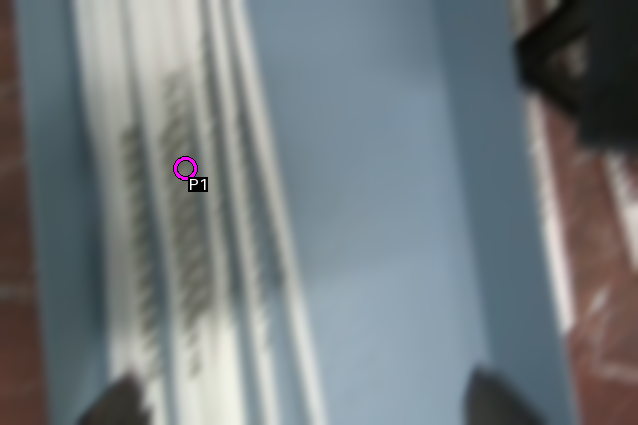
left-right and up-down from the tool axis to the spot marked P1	4.8 cm to the left / 0.4 cm up.
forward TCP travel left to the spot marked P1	8.9 cm.
